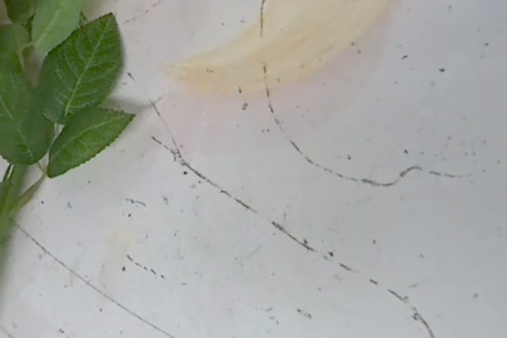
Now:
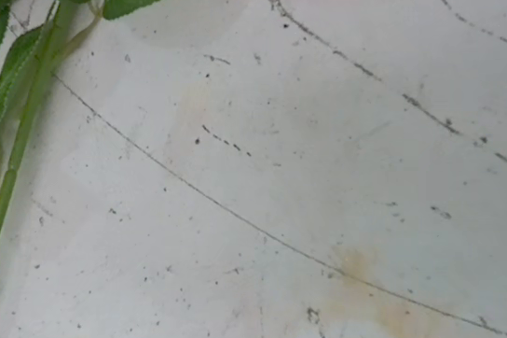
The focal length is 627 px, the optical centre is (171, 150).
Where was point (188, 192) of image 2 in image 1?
[118, 311]
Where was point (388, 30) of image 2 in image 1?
[258, 172]
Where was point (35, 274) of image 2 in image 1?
out of view
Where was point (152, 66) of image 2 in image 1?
[87, 210]
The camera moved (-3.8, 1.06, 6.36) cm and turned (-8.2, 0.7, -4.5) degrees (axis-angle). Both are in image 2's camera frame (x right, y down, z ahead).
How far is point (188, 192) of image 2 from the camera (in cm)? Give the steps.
Match in image 1: (118, 311)
Lens distortion: small, but non-square pixels can throw off triangulation
Depth ~ 23.0 cm
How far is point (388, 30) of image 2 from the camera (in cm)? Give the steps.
Match in image 1: (258, 172)
Lens distortion: small, but non-square pixels can throw off triangulation
Depth ~ 21.4 cm
